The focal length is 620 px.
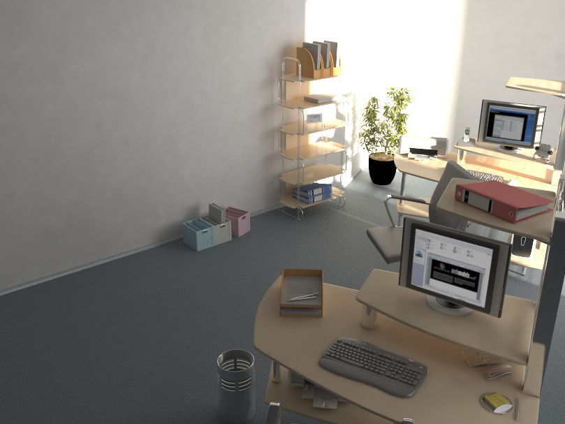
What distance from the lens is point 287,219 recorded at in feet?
20.2

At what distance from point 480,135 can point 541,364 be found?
3153mm

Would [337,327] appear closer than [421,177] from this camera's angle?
Yes

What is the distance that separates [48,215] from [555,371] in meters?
3.86

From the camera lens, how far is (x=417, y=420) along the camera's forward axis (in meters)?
2.52

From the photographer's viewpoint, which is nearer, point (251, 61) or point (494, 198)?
point (494, 198)

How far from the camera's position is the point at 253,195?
20.4 ft

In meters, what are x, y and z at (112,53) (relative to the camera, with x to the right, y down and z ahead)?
(-1.32, -1.23, 4.85)

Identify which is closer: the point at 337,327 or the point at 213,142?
the point at 337,327

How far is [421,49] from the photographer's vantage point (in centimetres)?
687

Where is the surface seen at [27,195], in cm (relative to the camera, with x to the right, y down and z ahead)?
(-194, -13, 477)

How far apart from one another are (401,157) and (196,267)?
2.10 meters

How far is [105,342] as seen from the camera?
4.27 meters

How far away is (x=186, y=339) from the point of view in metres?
4.31

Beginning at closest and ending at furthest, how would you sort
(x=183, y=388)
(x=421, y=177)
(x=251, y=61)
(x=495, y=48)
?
(x=183, y=388)
(x=421, y=177)
(x=251, y=61)
(x=495, y=48)

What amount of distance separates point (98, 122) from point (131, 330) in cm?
168

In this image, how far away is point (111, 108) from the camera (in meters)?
4.98

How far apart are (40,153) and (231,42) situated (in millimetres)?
1901

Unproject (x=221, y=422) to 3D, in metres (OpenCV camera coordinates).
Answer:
(-0.35, 1.20, 3.56)

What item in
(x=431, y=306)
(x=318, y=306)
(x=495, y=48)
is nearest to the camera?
(x=431, y=306)

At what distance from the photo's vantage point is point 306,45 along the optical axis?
5789 millimetres

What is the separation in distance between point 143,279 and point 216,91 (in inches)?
70.0

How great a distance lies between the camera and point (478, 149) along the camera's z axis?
17.6 ft
